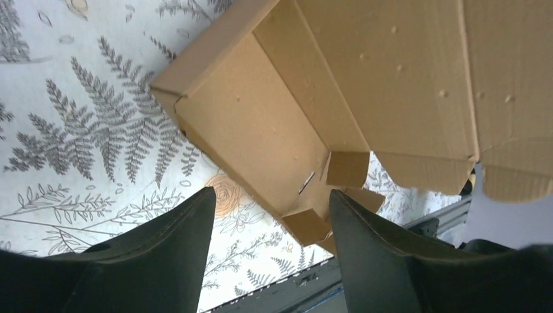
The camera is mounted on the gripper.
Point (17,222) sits 15.9 cm from the camera.
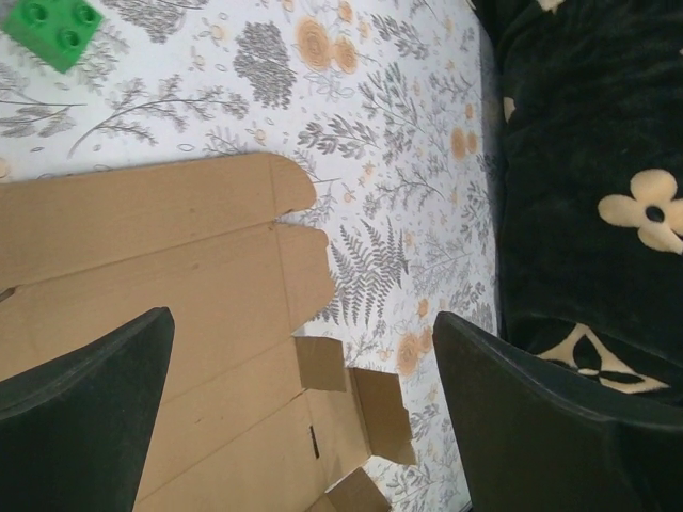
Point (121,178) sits 25.1 cm from the camera.
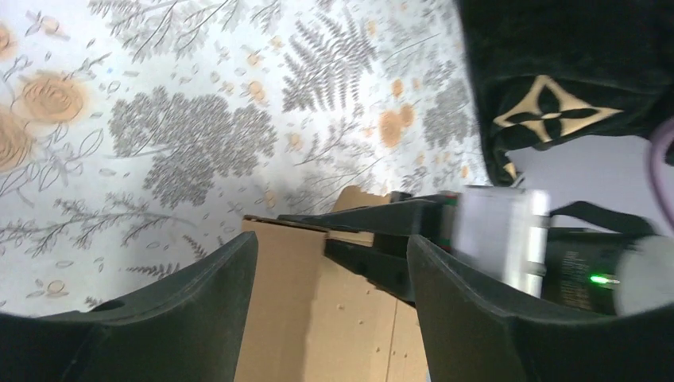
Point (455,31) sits 54.2 cm from the camera.
